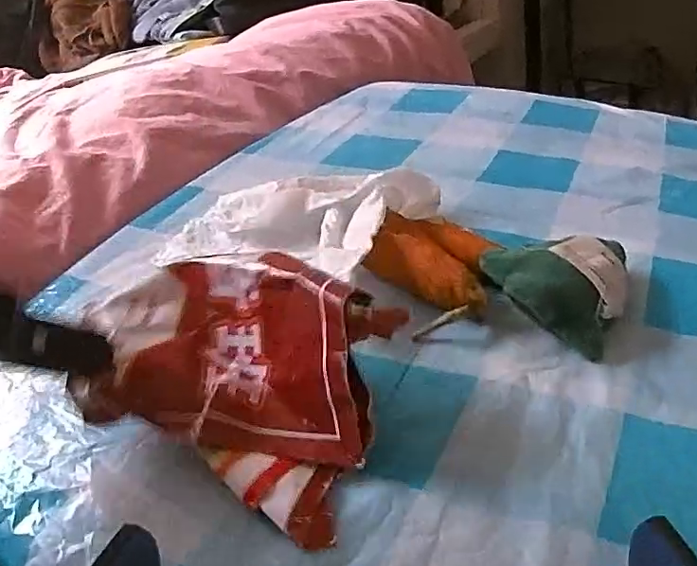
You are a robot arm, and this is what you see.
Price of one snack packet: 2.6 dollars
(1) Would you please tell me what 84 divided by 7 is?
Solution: 84 divided by 7 is 12.
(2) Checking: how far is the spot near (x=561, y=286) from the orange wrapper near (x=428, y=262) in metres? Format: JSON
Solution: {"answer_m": 0.059}
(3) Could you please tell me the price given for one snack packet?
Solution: The price given for one snack packet is 2.6 dollars.
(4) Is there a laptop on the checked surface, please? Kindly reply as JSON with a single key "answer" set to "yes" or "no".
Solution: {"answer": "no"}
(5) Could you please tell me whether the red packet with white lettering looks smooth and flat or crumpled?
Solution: The red packet looks crumpled.
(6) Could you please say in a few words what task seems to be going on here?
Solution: Picking up items from a table
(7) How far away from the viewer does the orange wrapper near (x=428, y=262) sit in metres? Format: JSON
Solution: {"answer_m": 0.246}
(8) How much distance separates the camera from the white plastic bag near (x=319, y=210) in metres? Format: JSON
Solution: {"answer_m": 0.308}
